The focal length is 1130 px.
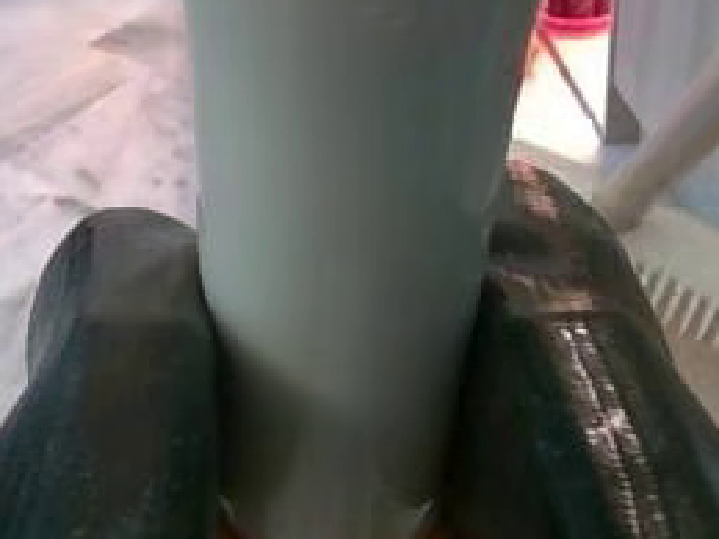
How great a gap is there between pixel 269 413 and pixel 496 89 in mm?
29

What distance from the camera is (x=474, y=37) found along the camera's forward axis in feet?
0.215

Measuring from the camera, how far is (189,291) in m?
0.082

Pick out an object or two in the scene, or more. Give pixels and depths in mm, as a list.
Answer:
- pale broom handle [349,125]: 67 mm

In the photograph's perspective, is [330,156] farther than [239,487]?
No

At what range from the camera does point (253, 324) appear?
0.079 meters

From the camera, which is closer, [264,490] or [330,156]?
[330,156]

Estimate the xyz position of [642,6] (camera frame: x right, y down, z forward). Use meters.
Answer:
(0.301, -0.283, 1.229)

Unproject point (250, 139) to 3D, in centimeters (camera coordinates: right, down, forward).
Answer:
(-0.7, -0.8, 7.0)

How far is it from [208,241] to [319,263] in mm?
11

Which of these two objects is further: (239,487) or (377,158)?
(239,487)

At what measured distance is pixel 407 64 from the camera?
64 mm

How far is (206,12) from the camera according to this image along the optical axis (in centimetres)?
6.7

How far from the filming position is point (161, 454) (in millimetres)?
68

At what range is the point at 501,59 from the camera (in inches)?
2.70

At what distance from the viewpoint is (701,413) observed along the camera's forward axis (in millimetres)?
74

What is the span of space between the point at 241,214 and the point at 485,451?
2.3 cm
